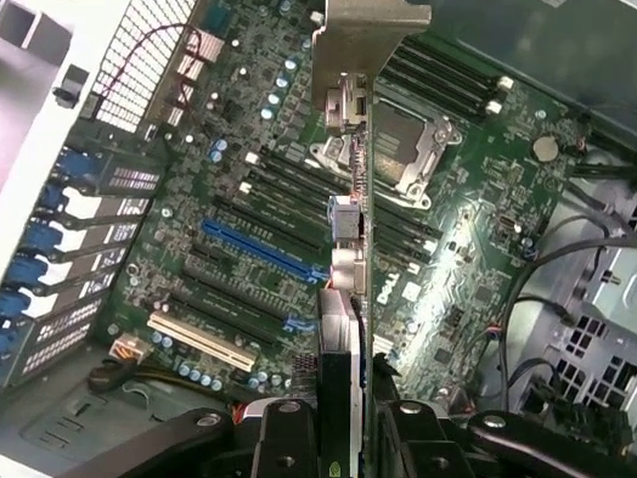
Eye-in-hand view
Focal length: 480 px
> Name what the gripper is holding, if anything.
A computer expansion card
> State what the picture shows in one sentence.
The picture shows a gripper holding a circuit card over the green motherboard of an open desktop computer.
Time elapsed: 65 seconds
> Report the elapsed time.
65 seconds
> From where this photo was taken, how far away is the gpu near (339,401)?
The gpu near (339,401) appears at a camera distance of 12.6 centimetres.
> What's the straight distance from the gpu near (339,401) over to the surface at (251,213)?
A string stretched from the gpu near (339,401) to the surface at (251,213) would measure 25.2 centimetres.
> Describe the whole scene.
A gripper holds an expansion card edge-on above an open computer case. Below it is a green motherboard with a processor socket, black memory slots, and blue, black and cream expansion slots. Blue plastic parts line the left side of the case, and black cables run along the right.
